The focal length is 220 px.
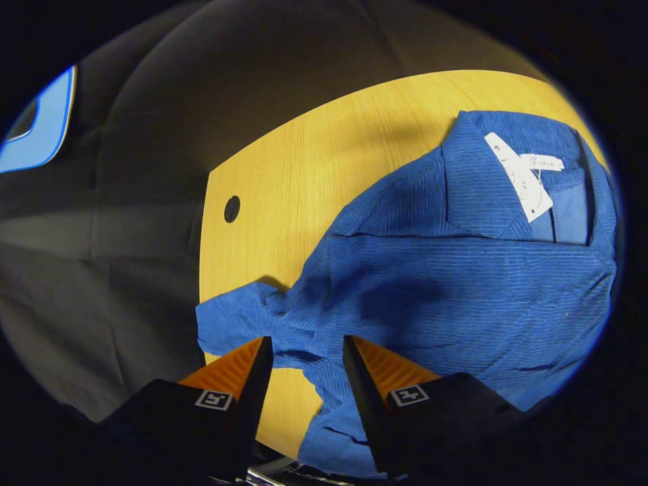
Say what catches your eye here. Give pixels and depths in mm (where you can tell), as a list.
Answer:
- bunched sleeve cloth (266, 317): 240 mm
- collar (485, 185)

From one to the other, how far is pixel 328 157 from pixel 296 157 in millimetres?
50

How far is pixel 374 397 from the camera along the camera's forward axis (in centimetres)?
6.8

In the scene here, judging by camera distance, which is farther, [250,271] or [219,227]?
[219,227]

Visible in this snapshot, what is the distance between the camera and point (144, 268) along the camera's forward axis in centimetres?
49.2

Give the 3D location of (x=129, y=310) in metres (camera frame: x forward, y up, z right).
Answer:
(0.432, -0.240, -0.591)

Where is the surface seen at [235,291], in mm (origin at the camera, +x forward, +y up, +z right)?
(278, -77, -122)

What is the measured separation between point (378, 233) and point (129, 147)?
1.299 ft

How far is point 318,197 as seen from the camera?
0.228 metres

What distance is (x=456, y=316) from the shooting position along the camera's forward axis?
0.428 ft

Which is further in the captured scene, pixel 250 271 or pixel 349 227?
pixel 250 271

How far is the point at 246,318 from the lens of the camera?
10.49 inches

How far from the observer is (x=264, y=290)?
9.72 inches

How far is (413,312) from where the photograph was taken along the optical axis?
0.148 m

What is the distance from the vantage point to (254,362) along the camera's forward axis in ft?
0.332

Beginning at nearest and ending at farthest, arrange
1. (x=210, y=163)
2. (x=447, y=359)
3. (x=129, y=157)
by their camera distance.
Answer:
(x=447, y=359) < (x=129, y=157) < (x=210, y=163)

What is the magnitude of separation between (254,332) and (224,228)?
7.71 inches

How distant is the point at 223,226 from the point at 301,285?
20.9 centimetres
